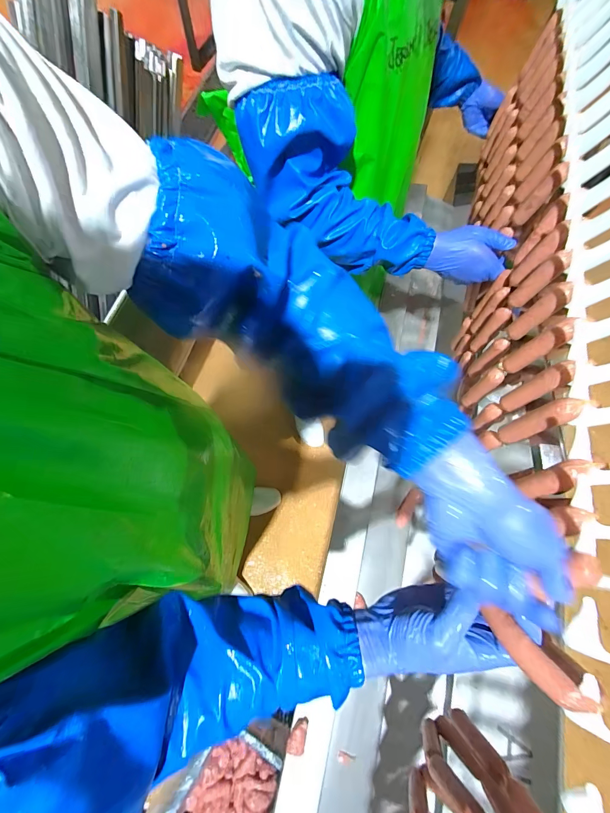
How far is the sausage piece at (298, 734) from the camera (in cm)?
58.1
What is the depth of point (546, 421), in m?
0.341
